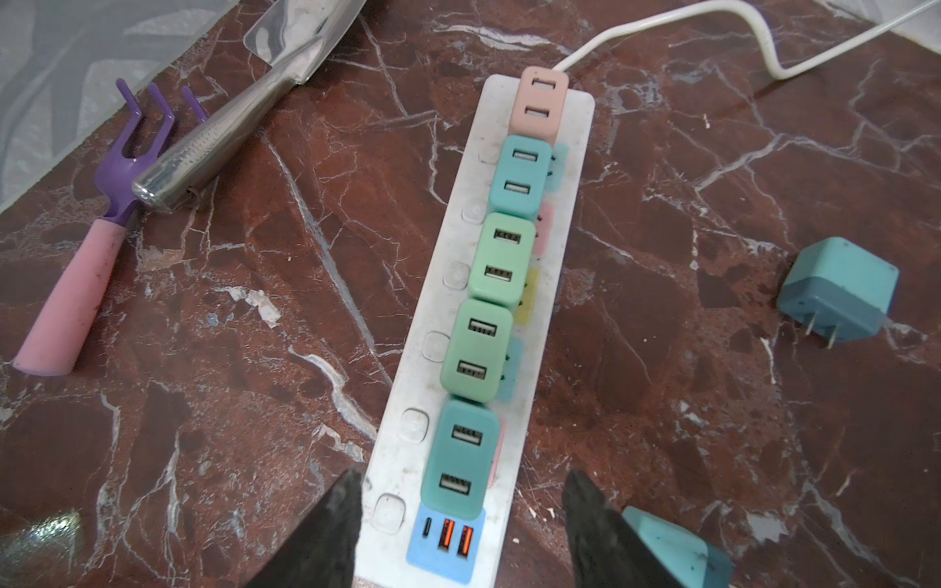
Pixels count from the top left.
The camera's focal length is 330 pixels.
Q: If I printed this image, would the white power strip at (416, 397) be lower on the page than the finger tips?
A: No
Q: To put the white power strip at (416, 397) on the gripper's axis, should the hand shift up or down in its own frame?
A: Down
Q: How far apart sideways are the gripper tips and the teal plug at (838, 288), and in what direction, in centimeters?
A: Right by 22.1 centimeters
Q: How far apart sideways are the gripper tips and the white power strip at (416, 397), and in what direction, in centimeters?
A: Left by 2.5 centimeters
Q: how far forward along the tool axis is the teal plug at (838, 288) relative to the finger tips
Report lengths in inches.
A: Approximately 4.5 inches
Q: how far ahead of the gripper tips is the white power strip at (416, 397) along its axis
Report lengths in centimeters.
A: Approximately 7.9 centimeters
